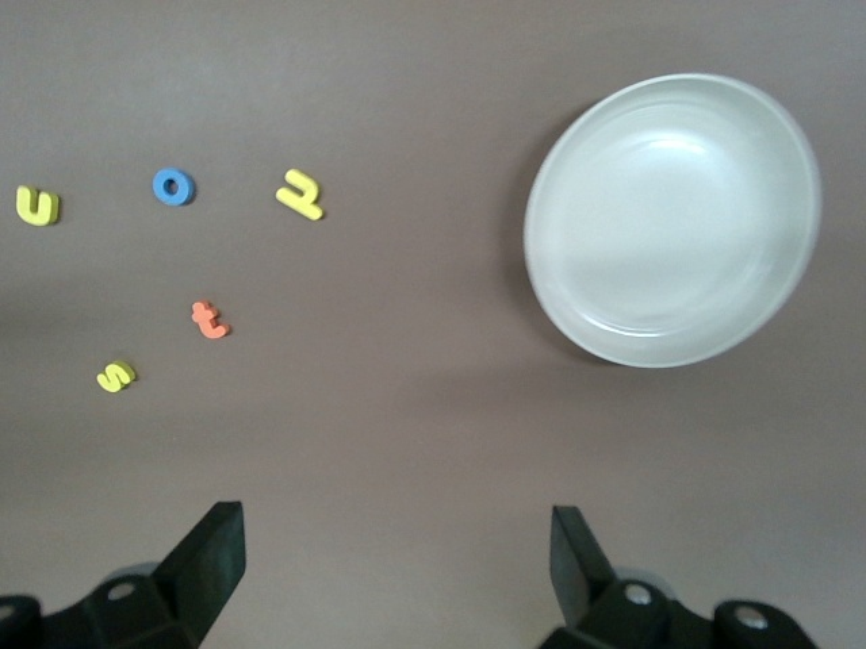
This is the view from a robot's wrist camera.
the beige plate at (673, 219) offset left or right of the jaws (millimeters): right: 182
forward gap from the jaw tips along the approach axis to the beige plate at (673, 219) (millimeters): 221
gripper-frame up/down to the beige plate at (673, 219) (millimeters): up: 111
